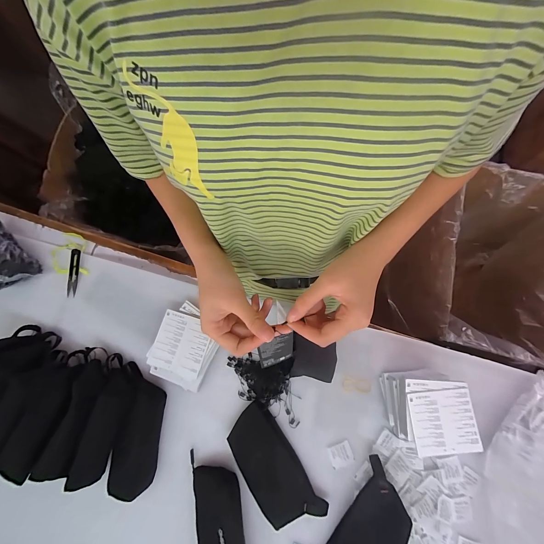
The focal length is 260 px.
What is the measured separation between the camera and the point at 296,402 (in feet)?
1.639

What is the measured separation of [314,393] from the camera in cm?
50.1

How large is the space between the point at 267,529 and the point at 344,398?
267 mm

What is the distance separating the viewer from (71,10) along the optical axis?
164 mm

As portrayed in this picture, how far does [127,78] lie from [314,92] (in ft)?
0.454

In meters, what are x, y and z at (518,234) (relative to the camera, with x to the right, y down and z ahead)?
(1.030, -0.158, 1.071)

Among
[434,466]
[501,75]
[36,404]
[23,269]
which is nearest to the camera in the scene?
[501,75]

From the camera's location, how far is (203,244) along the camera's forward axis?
0.308 m

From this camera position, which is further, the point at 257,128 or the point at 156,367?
the point at 156,367

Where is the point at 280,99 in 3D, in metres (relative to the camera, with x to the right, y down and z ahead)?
(0.006, -0.119, 0.176)

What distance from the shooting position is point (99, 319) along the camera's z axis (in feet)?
1.777

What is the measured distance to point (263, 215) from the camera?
0.257m

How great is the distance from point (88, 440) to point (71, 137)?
90.8 cm

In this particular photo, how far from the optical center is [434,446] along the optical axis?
395 mm

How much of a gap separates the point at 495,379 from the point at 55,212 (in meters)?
1.193

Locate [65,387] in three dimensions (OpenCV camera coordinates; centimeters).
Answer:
(-36.2, 20.2, 45.0)

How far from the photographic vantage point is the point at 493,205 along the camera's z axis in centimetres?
89.9

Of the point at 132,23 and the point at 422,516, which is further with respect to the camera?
the point at 422,516

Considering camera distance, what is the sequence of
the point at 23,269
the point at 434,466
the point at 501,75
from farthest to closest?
the point at 23,269 > the point at 434,466 > the point at 501,75

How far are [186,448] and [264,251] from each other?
42.2 cm

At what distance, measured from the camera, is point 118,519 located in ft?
1.627

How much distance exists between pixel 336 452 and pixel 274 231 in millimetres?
444

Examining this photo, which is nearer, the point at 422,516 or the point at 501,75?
the point at 501,75
